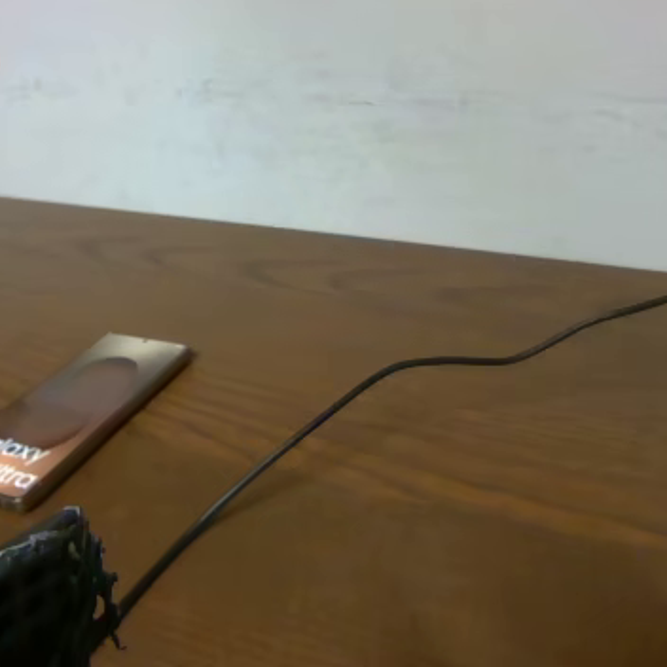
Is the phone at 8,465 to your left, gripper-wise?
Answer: yes
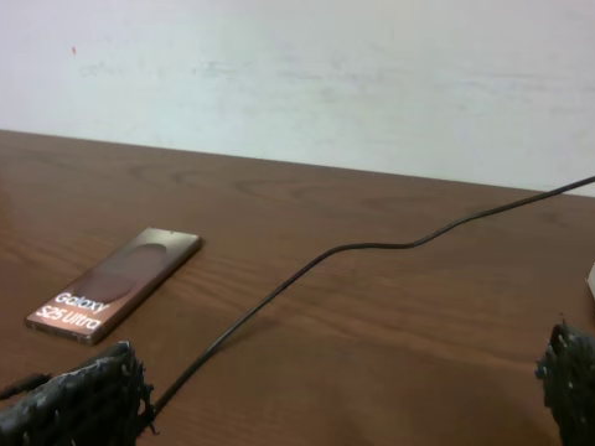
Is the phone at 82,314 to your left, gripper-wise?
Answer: yes
